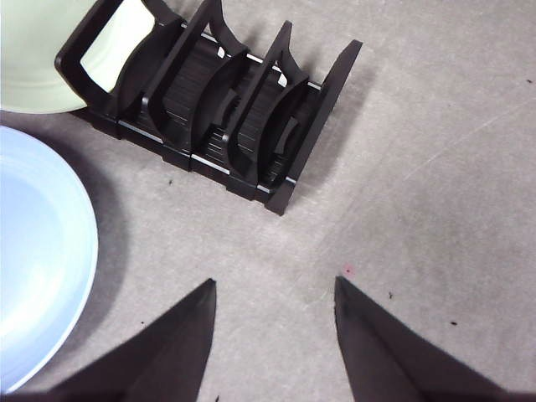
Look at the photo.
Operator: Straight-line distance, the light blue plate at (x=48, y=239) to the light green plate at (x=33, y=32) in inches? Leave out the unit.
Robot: 6.5
